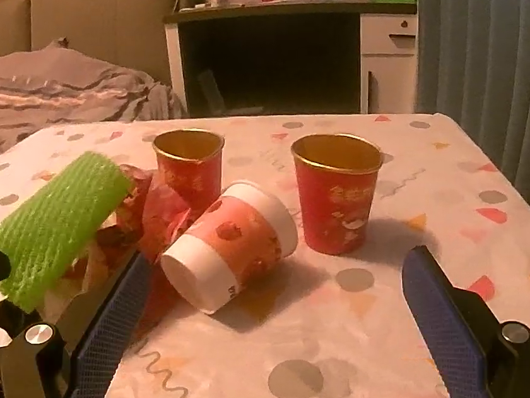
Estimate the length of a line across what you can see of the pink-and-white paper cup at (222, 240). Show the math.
Physical span ≈ 5.9 cm
Endpoints: (199, 216), (259, 277)
Span in pixels = √((259 - 199)² + (277 - 216)²) = 86 px
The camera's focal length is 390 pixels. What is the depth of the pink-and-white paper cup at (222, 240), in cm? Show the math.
Distance = focal length · physical span / span in pixels = 390 · 5.9 / 86 = 26.8 cm
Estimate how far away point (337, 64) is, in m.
1.477
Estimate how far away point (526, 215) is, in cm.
32.9
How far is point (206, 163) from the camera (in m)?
0.311
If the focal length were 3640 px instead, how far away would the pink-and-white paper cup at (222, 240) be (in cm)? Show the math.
Distance = focal length · physical span / span in pixels = 3640 · 5.9 / 86 = 249.7 cm
